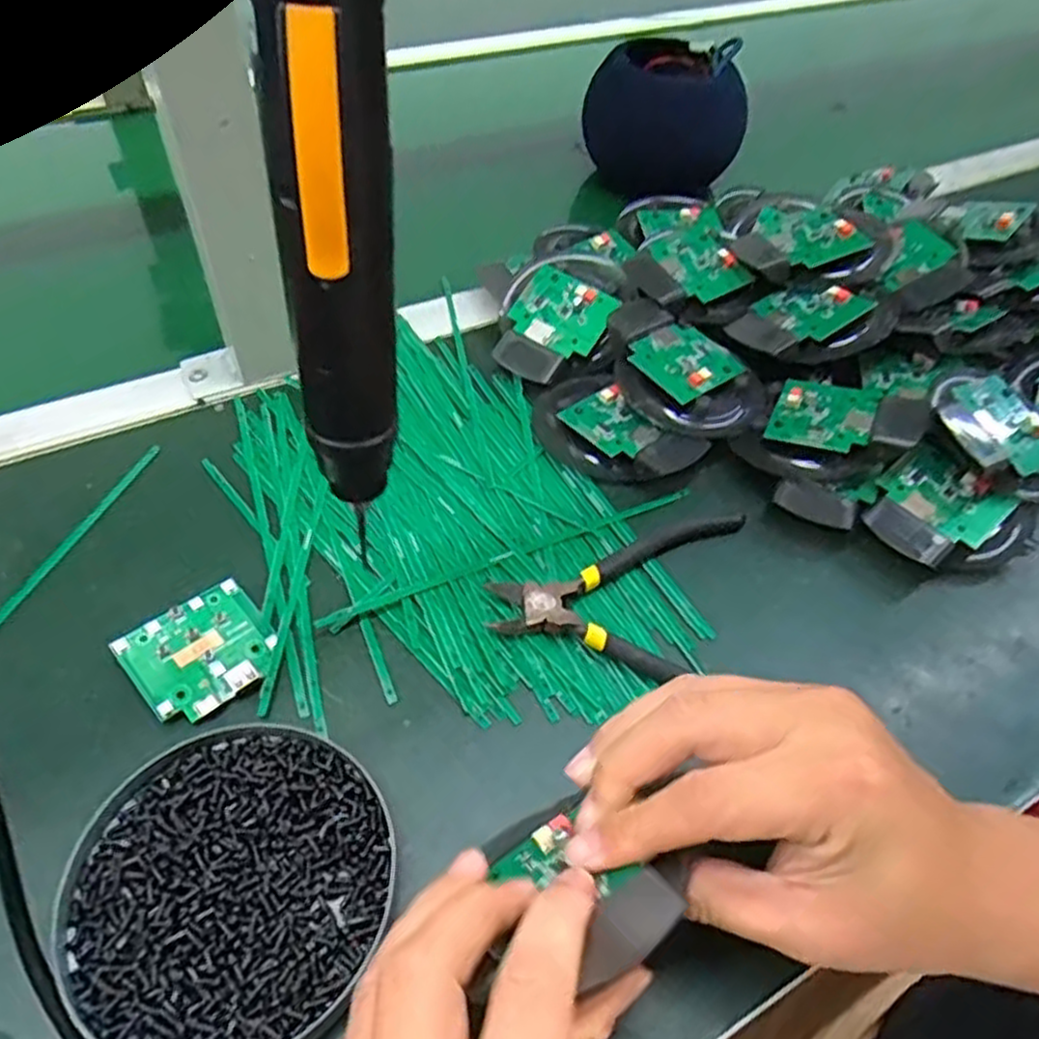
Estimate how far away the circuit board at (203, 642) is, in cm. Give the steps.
Endpoints: (139, 693), (260, 612)
Actual size ≈ 6.5 cm
Size in the image = √((260 - 139)² + (693 - 612)²) = 146 px
Focal length ≈ 760 px
Depth = focal length × actual size / size in the image = 760 × 6.5 / 146 = 33.8 cm
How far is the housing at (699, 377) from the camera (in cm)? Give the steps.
Endpoints: (609, 319), (766, 420)
Actual size ≈ 11.0 cm
Size in the image = √((766 - 609)² + (420 - 319)²) = 187 px
Depth = focal length × actual size / size in the image = 760 × 11.0 / 187 = 44.7 cm
